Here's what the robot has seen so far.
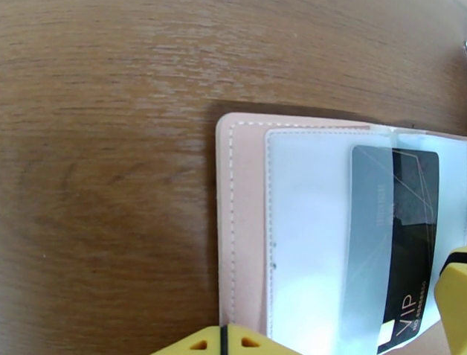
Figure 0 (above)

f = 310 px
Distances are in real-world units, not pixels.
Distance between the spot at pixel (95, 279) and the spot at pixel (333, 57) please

About 10.3cm.

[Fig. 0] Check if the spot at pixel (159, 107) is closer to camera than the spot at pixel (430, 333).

Yep.

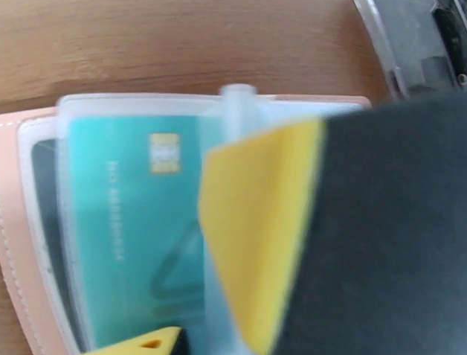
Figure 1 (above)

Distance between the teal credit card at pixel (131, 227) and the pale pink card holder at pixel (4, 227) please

About 3.9cm.

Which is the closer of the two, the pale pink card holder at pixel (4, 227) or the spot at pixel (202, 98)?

The pale pink card holder at pixel (4, 227).

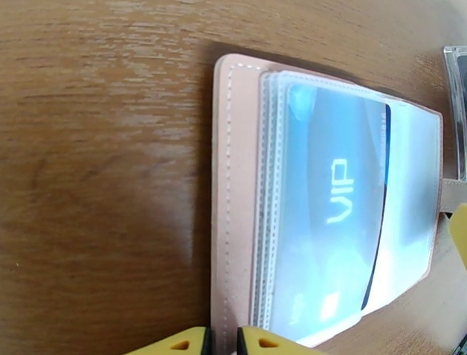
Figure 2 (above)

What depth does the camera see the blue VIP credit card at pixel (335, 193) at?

About 9.4cm.

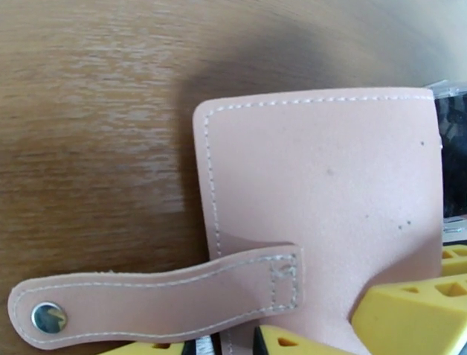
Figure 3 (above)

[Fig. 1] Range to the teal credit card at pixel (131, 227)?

About 7.7cm.

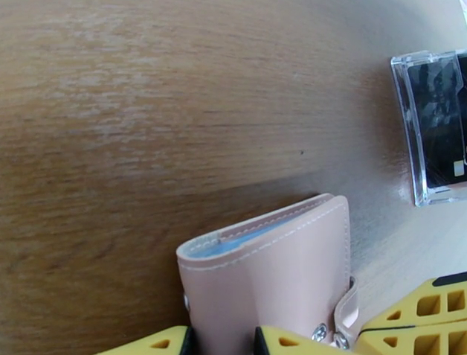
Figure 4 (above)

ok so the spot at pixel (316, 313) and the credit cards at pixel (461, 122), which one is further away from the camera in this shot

The credit cards at pixel (461, 122).

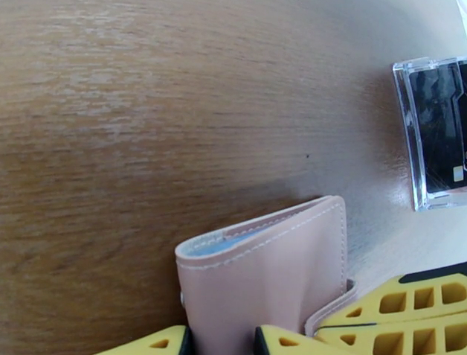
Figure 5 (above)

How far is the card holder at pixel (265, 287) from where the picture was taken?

About 9.4cm.

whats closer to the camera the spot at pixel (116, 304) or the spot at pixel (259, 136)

The spot at pixel (116, 304).

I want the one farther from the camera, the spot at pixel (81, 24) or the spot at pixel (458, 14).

The spot at pixel (458, 14).

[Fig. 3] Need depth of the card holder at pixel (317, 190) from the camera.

About 8.4cm.

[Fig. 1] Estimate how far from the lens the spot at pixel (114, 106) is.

About 7.8cm.

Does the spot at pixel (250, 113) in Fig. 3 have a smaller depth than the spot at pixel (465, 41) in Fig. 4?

Yep.

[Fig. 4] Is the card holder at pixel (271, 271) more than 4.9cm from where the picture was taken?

Yep.

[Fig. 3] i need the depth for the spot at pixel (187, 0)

About 8.4cm.

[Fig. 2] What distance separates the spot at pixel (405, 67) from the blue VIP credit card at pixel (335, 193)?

About 8.9cm.

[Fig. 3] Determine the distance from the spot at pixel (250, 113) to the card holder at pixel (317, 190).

About 2.7cm.

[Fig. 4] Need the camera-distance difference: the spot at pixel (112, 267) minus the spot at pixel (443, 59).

About -7.5cm.

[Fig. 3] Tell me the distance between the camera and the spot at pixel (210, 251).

About 8.6cm.

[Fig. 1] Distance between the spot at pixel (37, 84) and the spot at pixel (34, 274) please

About 5.5cm.

